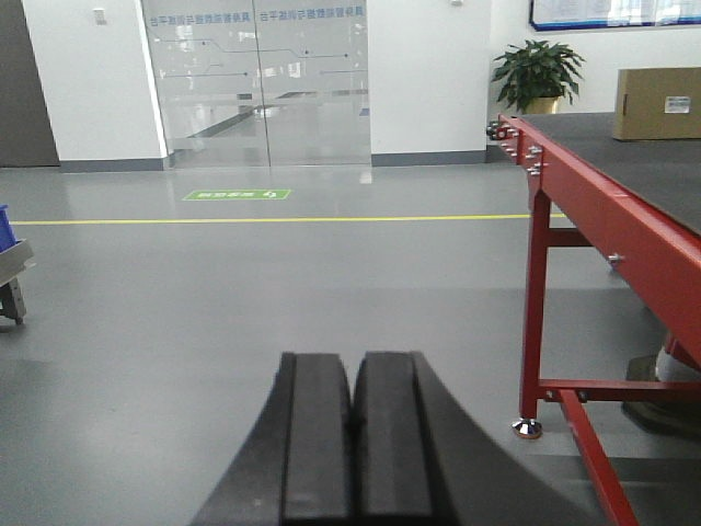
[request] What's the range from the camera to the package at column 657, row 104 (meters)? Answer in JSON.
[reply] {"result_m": 1.21}
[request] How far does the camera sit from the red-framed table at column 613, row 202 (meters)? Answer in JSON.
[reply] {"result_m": 0.81}
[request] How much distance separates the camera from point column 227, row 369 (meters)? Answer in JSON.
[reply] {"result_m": 1.78}
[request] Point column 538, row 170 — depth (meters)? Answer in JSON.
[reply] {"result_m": 1.24}
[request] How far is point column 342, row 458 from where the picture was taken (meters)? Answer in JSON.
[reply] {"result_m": 0.09}
